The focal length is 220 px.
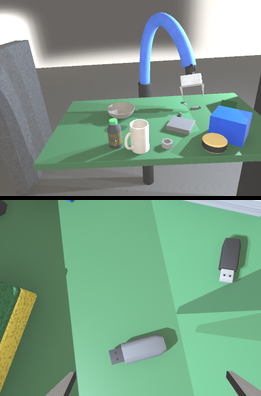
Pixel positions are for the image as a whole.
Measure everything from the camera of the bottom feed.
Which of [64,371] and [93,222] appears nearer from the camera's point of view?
[64,371]

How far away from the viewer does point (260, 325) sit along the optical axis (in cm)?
17.6

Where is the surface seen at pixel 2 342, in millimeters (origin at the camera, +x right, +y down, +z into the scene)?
(-109, 37, 185)

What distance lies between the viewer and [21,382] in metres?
0.200

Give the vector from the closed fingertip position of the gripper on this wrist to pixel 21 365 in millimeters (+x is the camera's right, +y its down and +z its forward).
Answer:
(-115, 17, 70)

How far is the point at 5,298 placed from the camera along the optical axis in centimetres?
18.4

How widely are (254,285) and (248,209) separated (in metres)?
0.067

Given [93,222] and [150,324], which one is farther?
[93,222]

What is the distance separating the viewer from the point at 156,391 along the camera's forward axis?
7.05 inches

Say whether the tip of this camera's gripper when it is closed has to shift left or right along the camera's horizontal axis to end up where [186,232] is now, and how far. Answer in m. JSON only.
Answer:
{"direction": "right", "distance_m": 0.040}

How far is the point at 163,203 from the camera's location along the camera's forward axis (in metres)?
0.212

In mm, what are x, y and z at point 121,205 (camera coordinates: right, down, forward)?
(-10, -93, 219)

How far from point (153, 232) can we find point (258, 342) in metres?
0.131

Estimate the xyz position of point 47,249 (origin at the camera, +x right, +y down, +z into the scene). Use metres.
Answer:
(-0.085, -0.050, 0.223)

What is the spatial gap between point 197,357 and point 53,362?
12.8 centimetres

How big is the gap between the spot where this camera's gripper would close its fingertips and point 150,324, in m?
0.063

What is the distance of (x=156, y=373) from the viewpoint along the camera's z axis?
18.2 cm

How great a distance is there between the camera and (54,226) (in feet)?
0.745

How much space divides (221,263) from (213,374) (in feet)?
0.303

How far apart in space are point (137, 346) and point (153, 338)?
15mm

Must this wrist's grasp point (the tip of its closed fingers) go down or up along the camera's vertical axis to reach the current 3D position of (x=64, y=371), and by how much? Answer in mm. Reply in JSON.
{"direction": "down", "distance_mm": 19}

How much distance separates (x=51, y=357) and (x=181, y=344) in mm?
118

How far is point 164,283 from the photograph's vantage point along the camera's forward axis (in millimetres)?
196

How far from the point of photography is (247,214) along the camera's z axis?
19.6cm
